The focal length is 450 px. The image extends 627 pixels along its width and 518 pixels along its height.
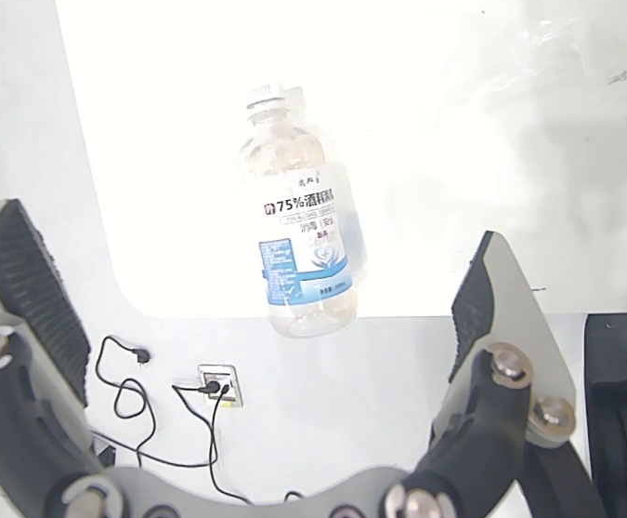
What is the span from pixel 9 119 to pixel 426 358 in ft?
4.388

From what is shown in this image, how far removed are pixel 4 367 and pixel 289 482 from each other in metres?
1.232

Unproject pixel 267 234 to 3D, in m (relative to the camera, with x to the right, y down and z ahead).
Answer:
(-0.032, -0.017, 0.312)

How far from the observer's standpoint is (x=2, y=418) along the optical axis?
7.2 cm

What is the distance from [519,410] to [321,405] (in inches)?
41.88

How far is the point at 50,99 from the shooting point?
1144mm

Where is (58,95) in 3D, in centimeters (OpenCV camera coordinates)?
(-71.6, -45.6, 113.4)

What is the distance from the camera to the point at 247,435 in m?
1.189

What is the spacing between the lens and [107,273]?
122.3cm

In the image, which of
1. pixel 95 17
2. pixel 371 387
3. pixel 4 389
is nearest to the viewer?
pixel 4 389

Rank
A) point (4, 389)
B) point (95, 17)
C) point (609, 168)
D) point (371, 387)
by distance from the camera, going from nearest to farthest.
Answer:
point (4, 389) < point (609, 168) < point (95, 17) < point (371, 387)

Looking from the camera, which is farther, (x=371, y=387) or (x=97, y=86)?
(x=371, y=387)

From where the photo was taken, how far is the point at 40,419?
0.075 m

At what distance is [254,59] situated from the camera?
0.334 m

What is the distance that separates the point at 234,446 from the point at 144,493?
1253mm

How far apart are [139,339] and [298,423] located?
1.618 feet

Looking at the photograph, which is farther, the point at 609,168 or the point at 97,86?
the point at 97,86

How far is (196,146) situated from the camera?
14.57 inches

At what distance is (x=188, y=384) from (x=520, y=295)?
1.209 metres

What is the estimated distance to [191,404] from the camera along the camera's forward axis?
121.6cm

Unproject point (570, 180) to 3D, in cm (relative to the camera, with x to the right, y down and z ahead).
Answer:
(16.4, -5.0, 29.6)

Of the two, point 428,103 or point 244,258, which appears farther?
point 244,258

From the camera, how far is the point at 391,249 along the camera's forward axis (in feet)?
1.132
